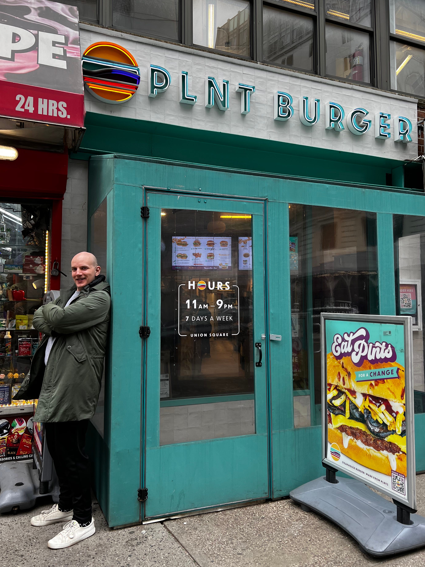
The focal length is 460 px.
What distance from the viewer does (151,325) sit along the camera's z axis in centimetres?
389

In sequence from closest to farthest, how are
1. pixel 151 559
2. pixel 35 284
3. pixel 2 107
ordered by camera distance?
pixel 151 559, pixel 2 107, pixel 35 284

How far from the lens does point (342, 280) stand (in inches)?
187

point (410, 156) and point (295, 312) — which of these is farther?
point (410, 156)

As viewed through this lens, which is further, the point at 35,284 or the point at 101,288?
the point at 35,284

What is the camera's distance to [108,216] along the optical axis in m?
3.99

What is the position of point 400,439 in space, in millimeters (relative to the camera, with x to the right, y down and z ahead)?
(1400, 1160, 3404)

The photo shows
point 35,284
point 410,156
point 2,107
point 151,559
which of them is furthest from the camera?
point 410,156

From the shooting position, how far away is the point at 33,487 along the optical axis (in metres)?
4.06

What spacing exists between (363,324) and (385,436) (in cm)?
88

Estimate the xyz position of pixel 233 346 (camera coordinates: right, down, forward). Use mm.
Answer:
(190, 583, 4224)

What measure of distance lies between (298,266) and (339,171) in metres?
3.05

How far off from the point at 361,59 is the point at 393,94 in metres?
0.78

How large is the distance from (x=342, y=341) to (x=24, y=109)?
3.45m

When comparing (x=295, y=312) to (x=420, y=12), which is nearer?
(x=295, y=312)

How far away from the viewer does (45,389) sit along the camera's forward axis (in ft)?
11.6

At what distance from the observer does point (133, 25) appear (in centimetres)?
574

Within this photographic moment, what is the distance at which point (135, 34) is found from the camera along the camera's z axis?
5.52 m

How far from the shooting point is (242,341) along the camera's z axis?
14.0ft

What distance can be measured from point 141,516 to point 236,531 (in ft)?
2.54

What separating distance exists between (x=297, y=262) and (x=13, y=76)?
10.4 ft

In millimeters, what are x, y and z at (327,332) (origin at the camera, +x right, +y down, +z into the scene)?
(1058, 454, 4201)

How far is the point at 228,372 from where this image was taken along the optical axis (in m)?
4.19
